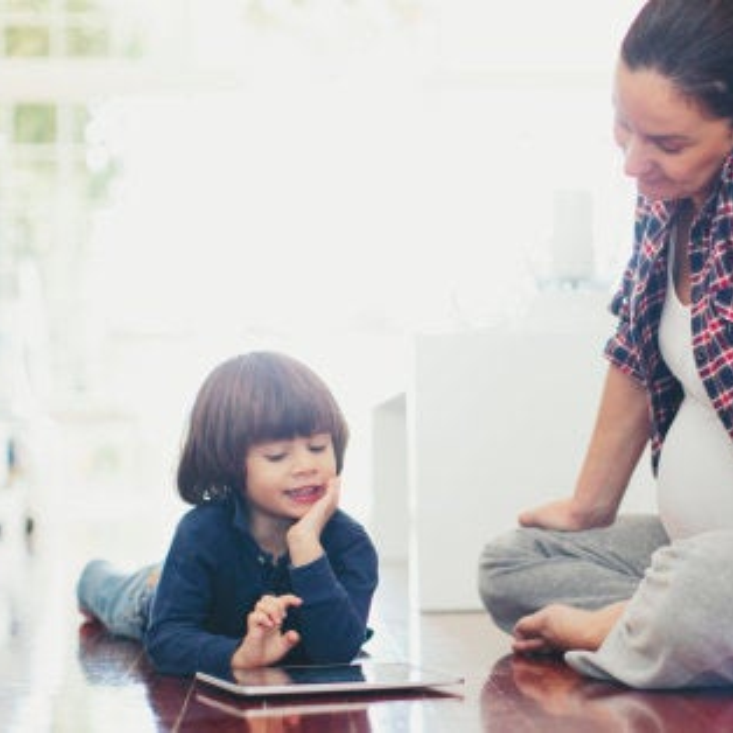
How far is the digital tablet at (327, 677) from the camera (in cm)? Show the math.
Opposite edges: (206, 685), (460, 677)
Actual size: about 26.0 cm
Size in pixels = sqrt((460 - 206)^2 + (685 - 677)^2) = 254 px
Focal length: about 1830 px
Depth = focal length * actual size / size in pixels = 1830 * 26.0 / 254 = 187.3 cm
